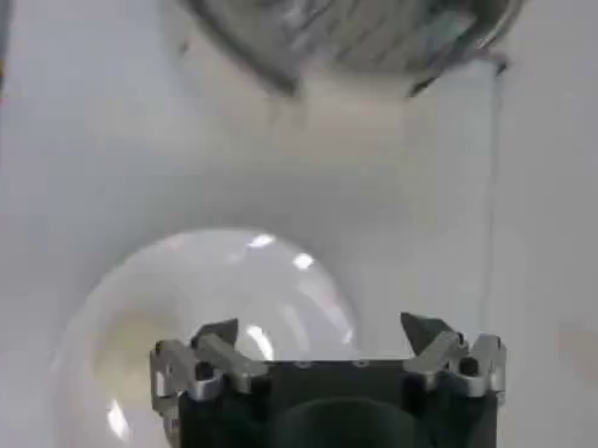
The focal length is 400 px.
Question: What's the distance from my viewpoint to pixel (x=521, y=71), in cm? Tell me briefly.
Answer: Pixel (x=521, y=71) has a depth from the camera of 54.2 centimeters.

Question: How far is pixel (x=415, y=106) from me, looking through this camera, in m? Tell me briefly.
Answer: Pixel (x=415, y=106) sits 0.539 meters from the camera.

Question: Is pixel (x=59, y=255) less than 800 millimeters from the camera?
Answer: Yes

